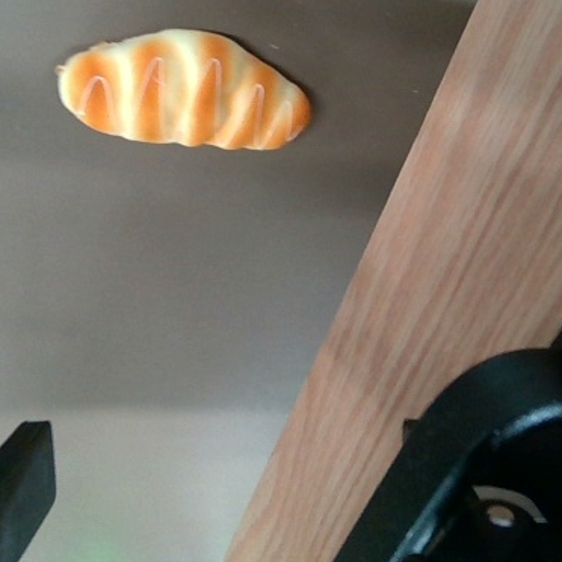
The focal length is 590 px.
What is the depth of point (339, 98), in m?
0.356
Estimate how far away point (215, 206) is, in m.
0.375
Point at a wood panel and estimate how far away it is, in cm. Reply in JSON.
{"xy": [532, 189], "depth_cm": 13.3}
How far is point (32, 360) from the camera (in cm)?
40.5
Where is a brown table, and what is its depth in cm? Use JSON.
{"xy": [534, 144], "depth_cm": 13.4}
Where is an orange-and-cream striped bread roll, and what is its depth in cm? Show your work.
Location: (182, 91)
Endpoints: (57, 79), (309, 97)
Size in pixels = √((309 - 57)² + (97 - 79)²) = 253 px
Physical size ≈ 13.5 cm
Depth = focal length · physical size / size in pixels = 590 · 13.5 / 253 = 31.5 cm
